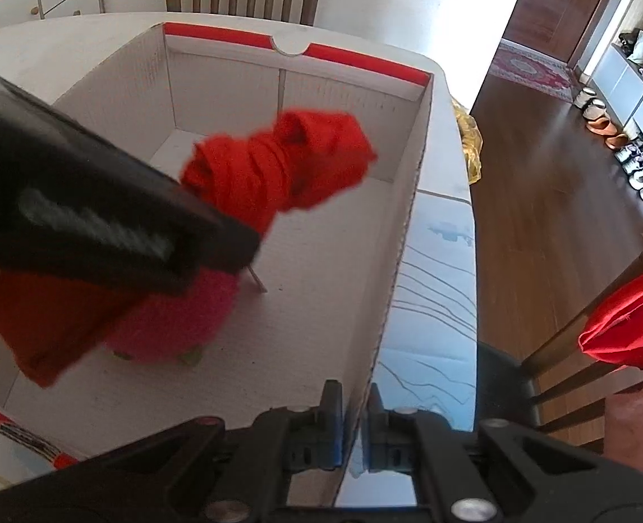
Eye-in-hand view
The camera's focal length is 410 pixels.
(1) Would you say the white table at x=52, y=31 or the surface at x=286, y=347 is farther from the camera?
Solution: The white table at x=52, y=31.
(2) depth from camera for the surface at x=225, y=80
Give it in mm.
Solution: 301 millimetres.
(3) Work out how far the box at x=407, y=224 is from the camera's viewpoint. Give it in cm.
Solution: 17.5 centimetres.
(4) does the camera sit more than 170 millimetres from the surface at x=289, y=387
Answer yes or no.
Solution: Yes.
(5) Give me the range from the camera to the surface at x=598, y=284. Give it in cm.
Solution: 127.5 centimetres.
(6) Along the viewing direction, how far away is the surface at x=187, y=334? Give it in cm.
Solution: 20.8 centimetres.
